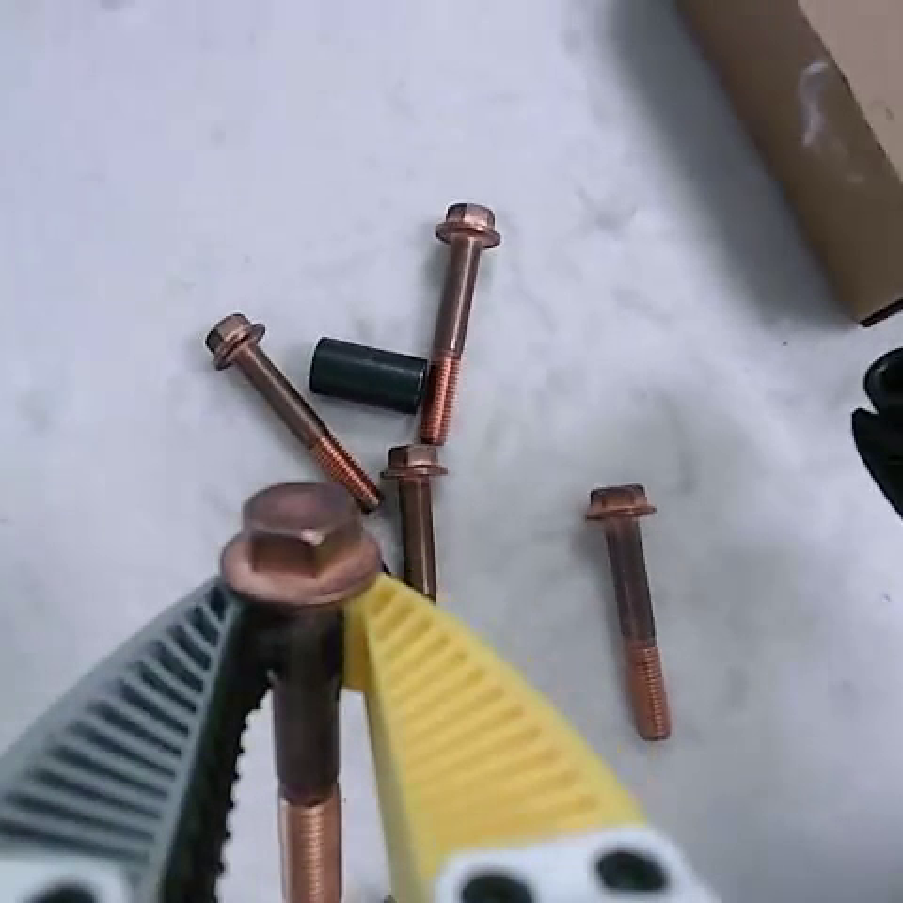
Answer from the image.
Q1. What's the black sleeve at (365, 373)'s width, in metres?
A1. approx. 0.017 meters

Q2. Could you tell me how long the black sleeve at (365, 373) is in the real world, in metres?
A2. approx. 0.036 meters

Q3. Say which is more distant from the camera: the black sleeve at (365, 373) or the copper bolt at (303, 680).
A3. the black sleeve

